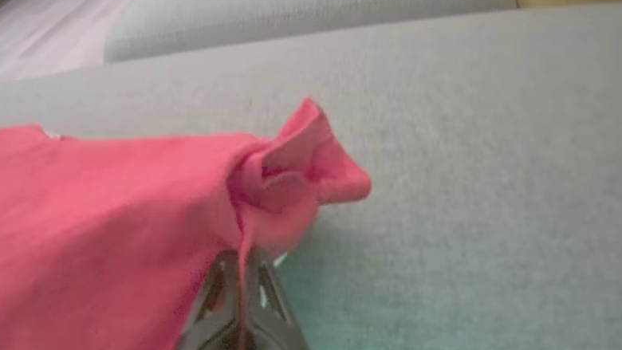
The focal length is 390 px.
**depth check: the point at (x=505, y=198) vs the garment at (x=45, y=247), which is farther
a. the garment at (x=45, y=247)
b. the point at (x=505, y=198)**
b.

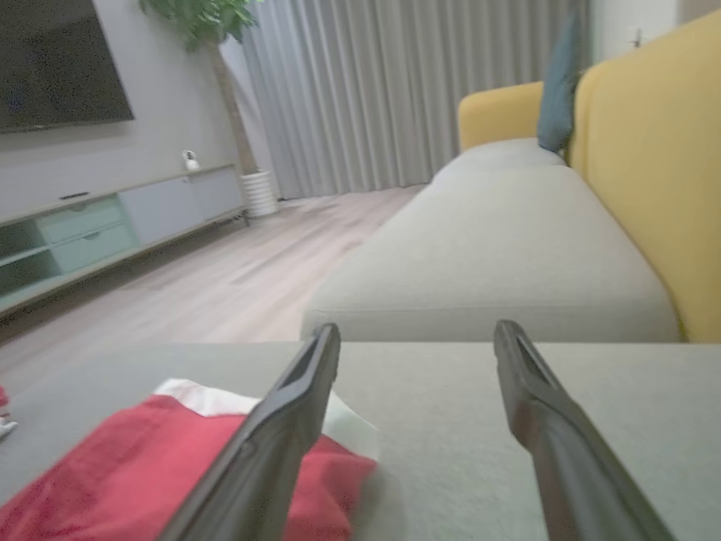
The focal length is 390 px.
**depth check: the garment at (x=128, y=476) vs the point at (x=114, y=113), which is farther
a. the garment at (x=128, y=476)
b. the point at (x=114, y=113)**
b.

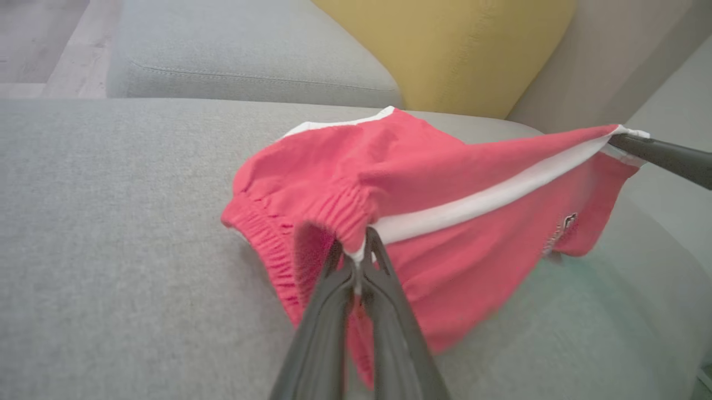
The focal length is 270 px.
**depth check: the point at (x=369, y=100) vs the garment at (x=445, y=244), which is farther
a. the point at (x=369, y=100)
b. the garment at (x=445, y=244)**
a.

